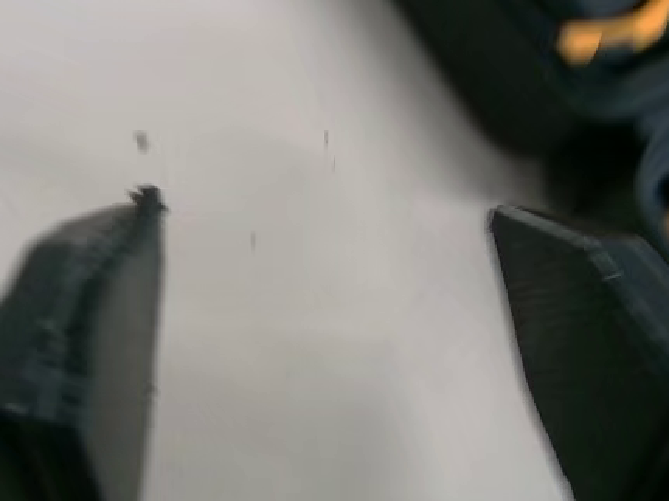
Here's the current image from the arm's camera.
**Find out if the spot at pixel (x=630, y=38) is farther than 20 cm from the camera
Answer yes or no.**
no

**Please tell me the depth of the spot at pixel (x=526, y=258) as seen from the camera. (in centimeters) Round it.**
The camera is 9 cm from the spot at pixel (x=526, y=258).

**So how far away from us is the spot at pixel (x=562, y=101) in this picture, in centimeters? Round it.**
Approximately 14 cm.

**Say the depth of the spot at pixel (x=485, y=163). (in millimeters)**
Around 151 mm.

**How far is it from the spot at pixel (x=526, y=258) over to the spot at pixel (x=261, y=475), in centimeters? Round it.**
My estimate is 5 cm.

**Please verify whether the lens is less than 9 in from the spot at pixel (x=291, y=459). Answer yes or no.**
yes

